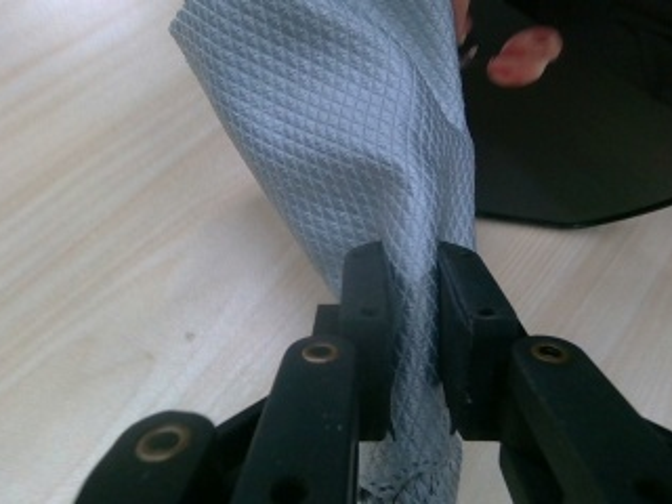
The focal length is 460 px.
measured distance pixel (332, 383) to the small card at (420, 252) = small card not visible
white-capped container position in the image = not in frame
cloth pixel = (360, 135)
